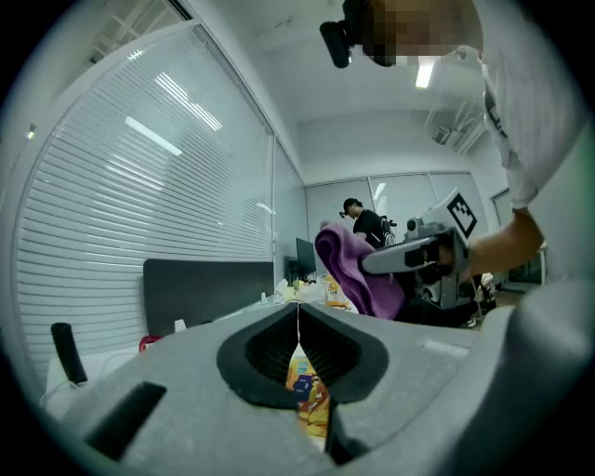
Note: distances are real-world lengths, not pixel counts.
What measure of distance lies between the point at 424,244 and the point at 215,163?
0.832 meters

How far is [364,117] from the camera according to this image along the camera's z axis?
7.268 feet

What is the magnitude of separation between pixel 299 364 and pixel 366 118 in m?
3.635

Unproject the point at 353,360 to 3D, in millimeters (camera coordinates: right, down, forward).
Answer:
(25, 55, 48)

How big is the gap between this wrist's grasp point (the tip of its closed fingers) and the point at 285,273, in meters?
1.262

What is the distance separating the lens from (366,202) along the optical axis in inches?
85.51

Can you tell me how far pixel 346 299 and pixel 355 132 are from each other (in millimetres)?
2980

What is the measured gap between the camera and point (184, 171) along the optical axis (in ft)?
1.444

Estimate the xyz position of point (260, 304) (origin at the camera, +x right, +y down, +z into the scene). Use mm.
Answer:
(-209, 385, 739)

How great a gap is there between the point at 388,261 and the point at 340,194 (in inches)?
93.95

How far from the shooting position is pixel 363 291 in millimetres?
139

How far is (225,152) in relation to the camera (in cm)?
67.8

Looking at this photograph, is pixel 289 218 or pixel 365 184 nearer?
pixel 289 218

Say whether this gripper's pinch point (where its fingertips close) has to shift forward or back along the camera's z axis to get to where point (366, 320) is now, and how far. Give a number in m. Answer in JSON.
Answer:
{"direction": "back", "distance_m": 0.039}

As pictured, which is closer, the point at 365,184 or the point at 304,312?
the point at 304,312

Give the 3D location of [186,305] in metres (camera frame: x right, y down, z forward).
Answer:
(-0.374, 0.231, 0.373)

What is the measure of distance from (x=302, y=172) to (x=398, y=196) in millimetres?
1708

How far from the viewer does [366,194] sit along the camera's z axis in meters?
2.183

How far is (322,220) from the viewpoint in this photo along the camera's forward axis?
2355mm

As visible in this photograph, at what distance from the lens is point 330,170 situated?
234.4cm

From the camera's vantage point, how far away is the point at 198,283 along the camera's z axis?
1.432 ft

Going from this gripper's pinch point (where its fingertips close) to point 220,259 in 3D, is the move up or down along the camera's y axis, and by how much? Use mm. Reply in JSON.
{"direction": "down", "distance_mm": 52}

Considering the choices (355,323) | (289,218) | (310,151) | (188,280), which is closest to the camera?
(355,323)

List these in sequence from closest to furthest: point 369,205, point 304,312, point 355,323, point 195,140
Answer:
1. point 355,323
2. point 304,312
3. point 195,140
4. point 369,205

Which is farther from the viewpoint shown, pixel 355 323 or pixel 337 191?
pixel 337 191

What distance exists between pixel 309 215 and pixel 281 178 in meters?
1.061

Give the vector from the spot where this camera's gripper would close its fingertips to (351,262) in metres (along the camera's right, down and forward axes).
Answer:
(0.053, -0.024, 0.041)
